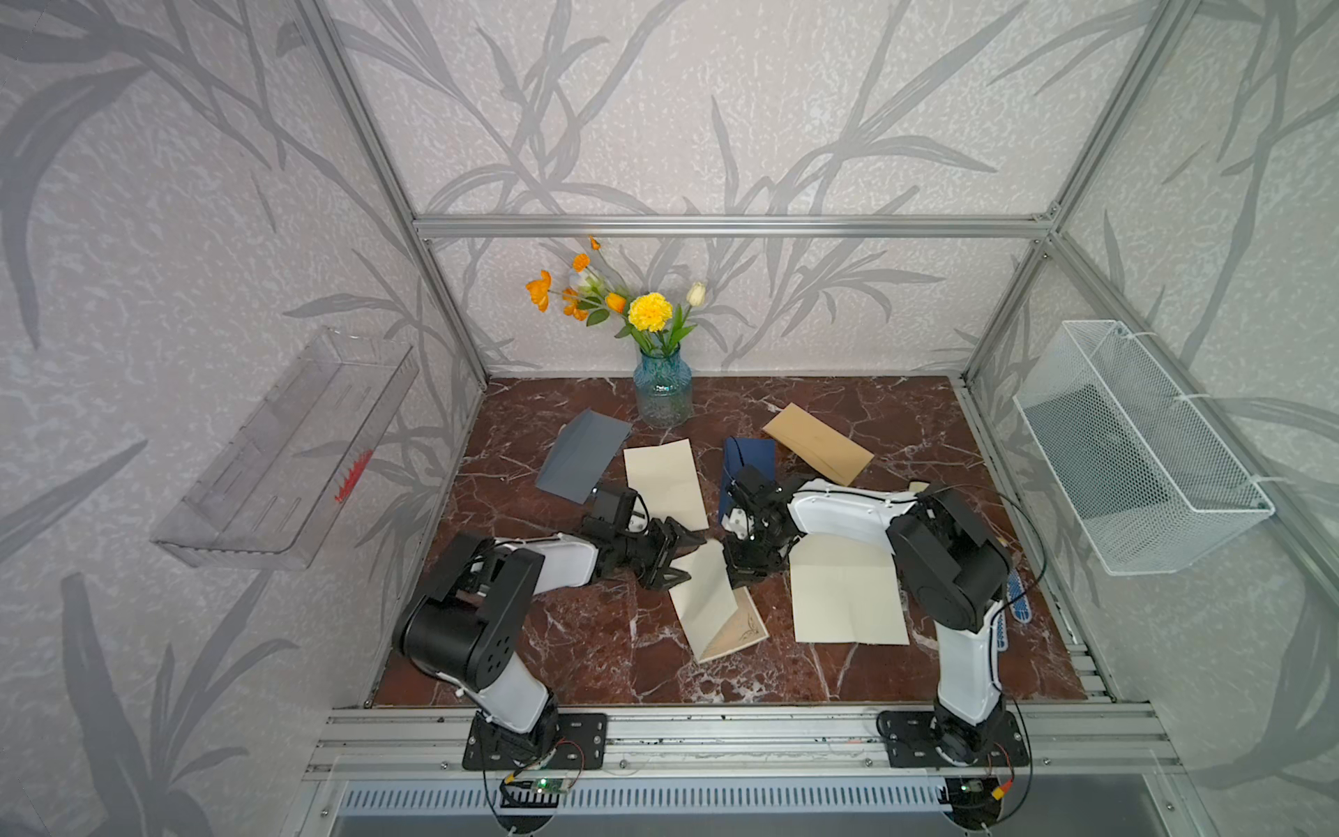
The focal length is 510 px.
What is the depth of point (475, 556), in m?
0.50
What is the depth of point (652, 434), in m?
1.13
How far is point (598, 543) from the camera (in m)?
0.71
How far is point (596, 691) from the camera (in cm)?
79.9
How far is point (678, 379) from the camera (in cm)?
106.3
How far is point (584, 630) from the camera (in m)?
0.86
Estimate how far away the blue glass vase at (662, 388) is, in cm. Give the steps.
Physical size ≈ 12.6 cm
Edge pixels: (632, 388), (692, 388)
Apparent size = 692 - 632 = 60 px
Depth = focal length · physical size / apparent size = 510 · 12.6 / 60 = 107.1 cm
